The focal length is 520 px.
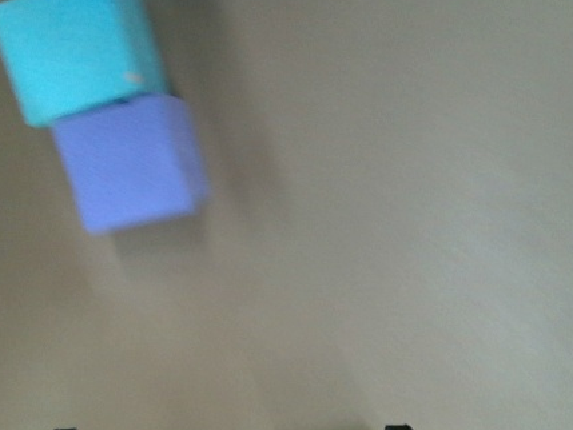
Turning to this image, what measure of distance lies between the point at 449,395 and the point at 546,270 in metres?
0.102

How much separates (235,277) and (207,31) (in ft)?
0.494

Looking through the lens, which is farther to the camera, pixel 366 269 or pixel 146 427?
pixel 146 427

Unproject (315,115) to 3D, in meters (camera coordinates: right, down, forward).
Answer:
(0.017, -0.059, 0.311)

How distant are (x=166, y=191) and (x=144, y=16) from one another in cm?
11.5

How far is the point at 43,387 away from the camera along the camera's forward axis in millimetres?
359

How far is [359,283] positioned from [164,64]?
0.180m

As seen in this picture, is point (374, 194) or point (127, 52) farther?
point (374, 194)

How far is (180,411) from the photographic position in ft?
1.161

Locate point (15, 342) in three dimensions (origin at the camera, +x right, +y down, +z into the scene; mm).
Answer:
(-193, 90, 354)

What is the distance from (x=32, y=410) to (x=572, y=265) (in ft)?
1.247

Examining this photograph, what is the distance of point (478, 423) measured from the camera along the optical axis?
1.115 feet

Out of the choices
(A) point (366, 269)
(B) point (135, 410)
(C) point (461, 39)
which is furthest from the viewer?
(B) point (135, 410)

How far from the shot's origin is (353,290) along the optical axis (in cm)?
32.9

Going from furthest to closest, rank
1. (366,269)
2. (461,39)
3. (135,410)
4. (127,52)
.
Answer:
(135,410) > (366,269) > (461,39) > (127,52)

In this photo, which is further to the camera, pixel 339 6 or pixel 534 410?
pixel 534 410

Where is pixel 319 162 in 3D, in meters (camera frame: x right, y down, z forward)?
(0.020, -0.032, 0.316)

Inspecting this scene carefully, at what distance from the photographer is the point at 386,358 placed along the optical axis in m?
0.336

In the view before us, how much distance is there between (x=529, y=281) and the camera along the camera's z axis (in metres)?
0.321

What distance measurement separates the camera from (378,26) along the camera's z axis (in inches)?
11.78

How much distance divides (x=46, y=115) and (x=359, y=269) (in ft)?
0.655

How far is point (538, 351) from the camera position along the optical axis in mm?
328

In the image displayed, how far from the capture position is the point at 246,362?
13.51 inches
